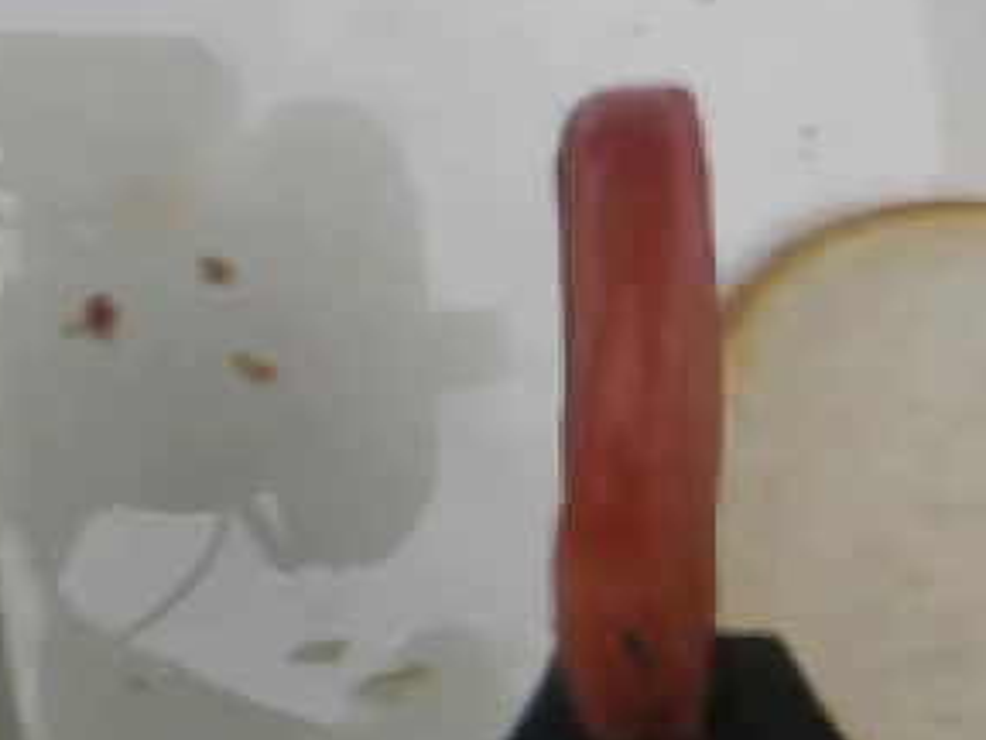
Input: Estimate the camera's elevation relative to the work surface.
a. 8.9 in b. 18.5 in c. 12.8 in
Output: a
